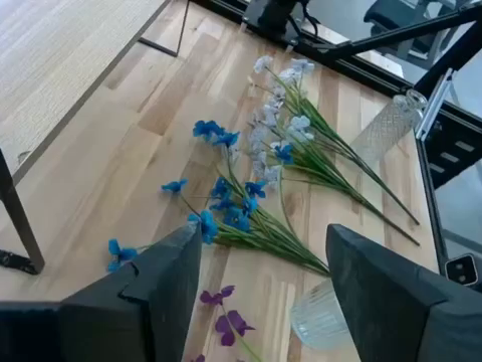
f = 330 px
(1) Asked which side of the purple flower at (233, 320) the vase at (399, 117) is on, which answer would be a lie, left or right? Answer in JSON.
Solution: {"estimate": "left"}
(2) Of the two ends of the x-interval covering the vase and the purple flower at (233, 320), which, left or right, is set by the vase? Answer in JSON.
Solution: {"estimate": "right"}
(3) Which of the vase or the purple flower at (233, 320) has the larger y coordinate if y increases upward in the image? Answer in JSON.
Solution: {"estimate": "the vase"}
(4) A robot must reject the incorrect claim about distance to the camera. Which does it reject: the vase is nearer or the purple flower at (233, 320) is nearer? Answer in JSON.
Solution: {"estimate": "the vase is nearer"}
(5) If fog creeps into the image from the bottom edge, which of the purple flower at (233, 320) or the vase is swallowed first? Answer in JSON.
Solution: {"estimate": "the purple flower"}
